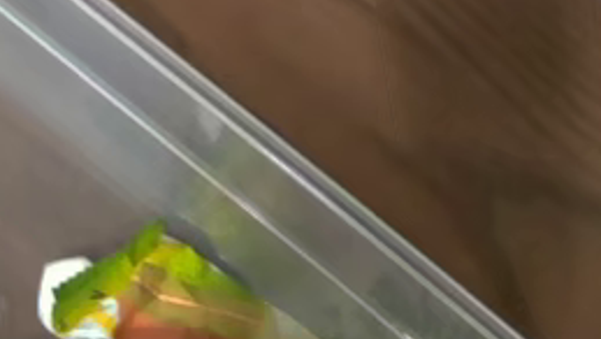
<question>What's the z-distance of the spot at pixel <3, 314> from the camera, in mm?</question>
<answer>226 mm</answer>
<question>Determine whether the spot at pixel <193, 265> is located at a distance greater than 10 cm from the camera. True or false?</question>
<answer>true</answer>
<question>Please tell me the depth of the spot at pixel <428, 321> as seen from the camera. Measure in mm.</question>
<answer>168 mm</answer>
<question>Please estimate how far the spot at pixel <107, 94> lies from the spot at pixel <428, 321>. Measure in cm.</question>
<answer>14.0 cm</answer>
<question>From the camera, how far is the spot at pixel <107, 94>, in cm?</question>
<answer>25.4 cm</answer>
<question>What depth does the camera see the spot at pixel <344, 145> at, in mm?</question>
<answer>272 mm</answer>
